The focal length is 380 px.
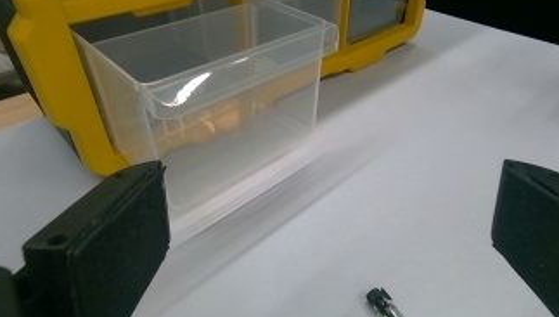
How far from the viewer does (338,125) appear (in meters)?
0.317

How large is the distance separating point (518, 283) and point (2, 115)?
0.444m

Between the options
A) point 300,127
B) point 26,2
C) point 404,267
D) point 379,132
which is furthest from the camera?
point 379,132

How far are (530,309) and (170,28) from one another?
25.3 centimetres

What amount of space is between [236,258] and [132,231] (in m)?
0.147

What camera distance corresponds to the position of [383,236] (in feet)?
0.739

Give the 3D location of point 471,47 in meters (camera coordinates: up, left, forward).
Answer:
(0.136, -0.236, 0.449)

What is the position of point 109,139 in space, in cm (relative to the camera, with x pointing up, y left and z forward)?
(1.2, 10.9, 24.3)

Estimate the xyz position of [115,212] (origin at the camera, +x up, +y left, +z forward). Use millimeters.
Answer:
(-9, 29, 67)

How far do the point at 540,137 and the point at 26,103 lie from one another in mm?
481

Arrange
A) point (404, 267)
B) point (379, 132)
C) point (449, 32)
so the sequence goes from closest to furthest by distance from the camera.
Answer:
point (404, 267), point (379, 132), point (449, 32)

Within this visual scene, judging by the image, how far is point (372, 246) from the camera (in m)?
0.219

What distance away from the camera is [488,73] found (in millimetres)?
395

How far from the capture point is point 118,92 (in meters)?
0.184

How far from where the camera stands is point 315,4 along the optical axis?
329mm

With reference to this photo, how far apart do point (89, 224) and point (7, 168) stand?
0.883 ft

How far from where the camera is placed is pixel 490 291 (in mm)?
196

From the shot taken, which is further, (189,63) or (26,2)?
(189,63)

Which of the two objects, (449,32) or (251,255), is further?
(449,32)

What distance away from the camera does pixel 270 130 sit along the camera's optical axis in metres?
0.243

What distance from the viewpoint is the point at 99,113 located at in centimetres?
23.3

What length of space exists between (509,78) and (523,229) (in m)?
0.375
